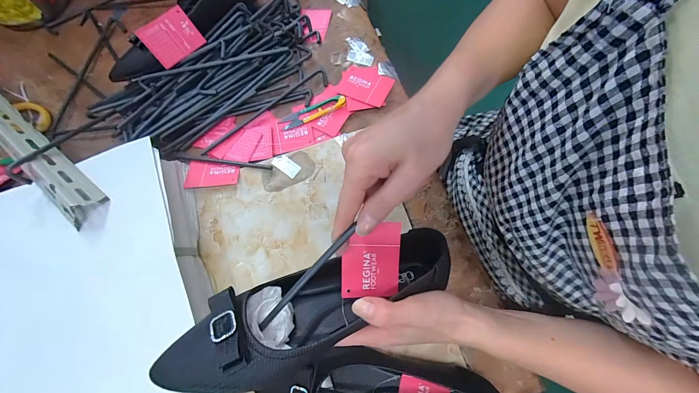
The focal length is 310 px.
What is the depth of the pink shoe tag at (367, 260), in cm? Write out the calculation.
Edges: (383, 222), (382, 297)
Actual size ≈ 7.0 cm
Size in pixels = √((383 - 382)² + (297 - 222)²) = 75 px
Distance from the camera = focal length × actual size / size in pixels = 310 × 7.0 / 75 = 28.9 cm
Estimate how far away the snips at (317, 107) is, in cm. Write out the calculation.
Edges: (279, 122), (344, 95)
Actual size ≈ 10.1 cm
Size in pixels = √((344 - 279)² + (122 - 95)²) = 70 px
Distance from the camera = focal length × actual size / size in pixels = 310 × 10.1 / 70 = 44.7 cm
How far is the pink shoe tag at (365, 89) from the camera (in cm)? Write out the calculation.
Edges: (342, 73), (388, 93)
Actual size ≈ 7.5 cm
Size in pixels = √((388 - 342)² + (93 - 73)²) = 50 px
Distance from the camera = focal length × actual size / size in pixels = 310 × 7.5 / 50 = 46.5 cm
